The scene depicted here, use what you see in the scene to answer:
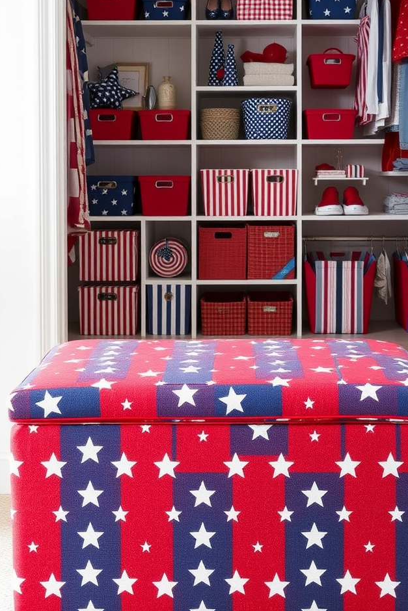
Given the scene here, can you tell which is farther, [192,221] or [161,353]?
[192,221]

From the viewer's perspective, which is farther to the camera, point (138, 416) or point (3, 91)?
point (3, 91)

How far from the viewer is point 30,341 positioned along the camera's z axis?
273 centimetres

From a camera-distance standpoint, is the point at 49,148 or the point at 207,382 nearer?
the point at 207,382

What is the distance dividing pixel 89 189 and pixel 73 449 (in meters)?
2.58

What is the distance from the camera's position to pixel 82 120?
292 cm

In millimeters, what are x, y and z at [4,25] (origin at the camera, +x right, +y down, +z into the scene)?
(-648, -906, 2590)

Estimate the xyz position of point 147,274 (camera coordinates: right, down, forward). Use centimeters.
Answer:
(-29, -16, 421)

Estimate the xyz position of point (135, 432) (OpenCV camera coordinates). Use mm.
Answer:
(-141, 261, 1711)

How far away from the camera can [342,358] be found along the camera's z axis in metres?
1.87

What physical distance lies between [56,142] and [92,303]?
1.64 metres

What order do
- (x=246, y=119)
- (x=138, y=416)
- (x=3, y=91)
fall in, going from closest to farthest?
1. (x=138, y=416)
2. (x=3, y=91)
3. (x=246, y=119)

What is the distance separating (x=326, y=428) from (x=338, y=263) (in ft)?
8.13

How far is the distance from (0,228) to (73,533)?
1270 millimetres

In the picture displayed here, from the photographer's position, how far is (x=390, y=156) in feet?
13.4

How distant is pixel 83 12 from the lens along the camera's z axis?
13.9ft

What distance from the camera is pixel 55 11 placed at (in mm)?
2569

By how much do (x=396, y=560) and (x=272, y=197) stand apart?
8.29ft

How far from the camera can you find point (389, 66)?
3770mm

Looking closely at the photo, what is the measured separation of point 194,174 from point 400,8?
126 cm

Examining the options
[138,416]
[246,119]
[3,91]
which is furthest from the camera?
[246,119]

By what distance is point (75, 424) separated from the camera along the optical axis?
1713mm

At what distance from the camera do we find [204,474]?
1717mm
